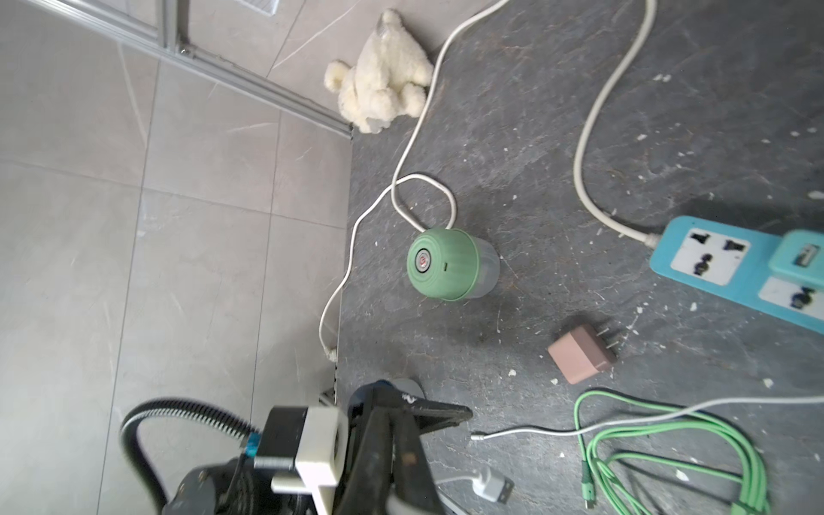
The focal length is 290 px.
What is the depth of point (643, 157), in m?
0.287
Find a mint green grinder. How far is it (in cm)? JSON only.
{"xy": [453, 263], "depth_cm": 33.4}
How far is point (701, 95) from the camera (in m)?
0.258
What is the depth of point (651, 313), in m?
0.271
